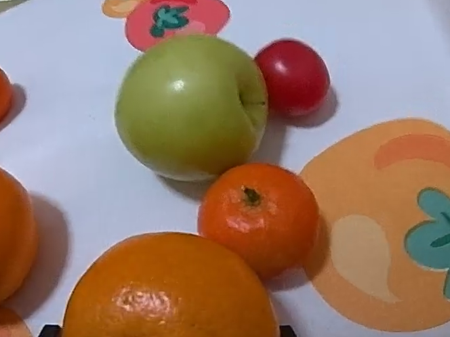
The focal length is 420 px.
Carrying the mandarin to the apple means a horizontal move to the left in the frame.
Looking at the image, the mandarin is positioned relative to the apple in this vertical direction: down.
